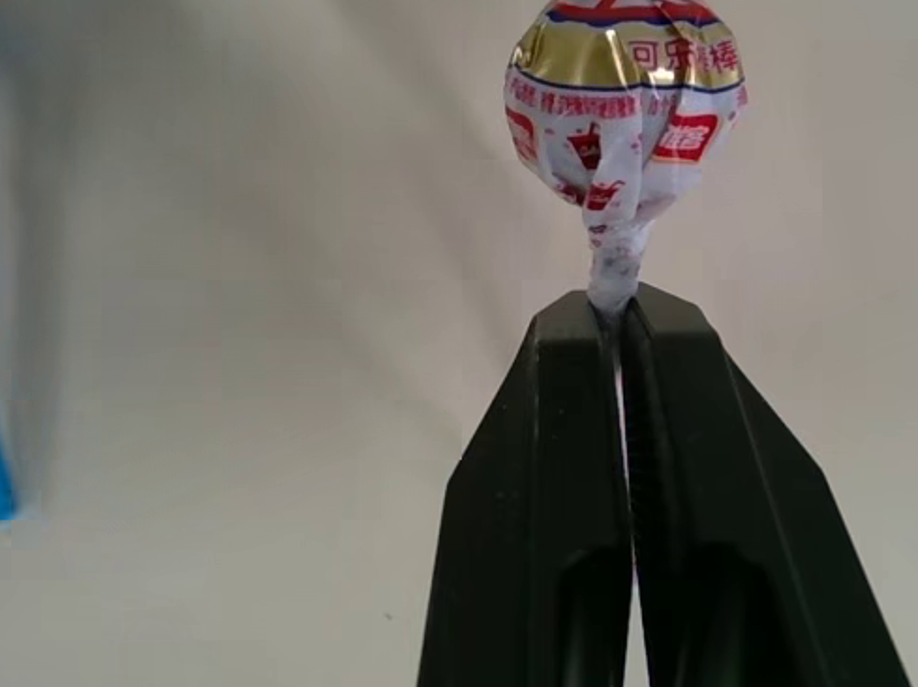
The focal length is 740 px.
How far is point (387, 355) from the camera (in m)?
0.132
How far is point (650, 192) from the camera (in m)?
0.087
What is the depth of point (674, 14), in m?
0.084
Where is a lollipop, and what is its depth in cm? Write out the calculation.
Pixel: (626, 79)
Opposite edges: (508, 67), (699, 179)
Size in the image = sqrt((699 - 508)**2 + (179 - 67)**2) = 221 px
Real size ~ 2.6 cm
Distance = focal length * real size / size in the image = 740 * 2.6 / 221 = 8.7 cm
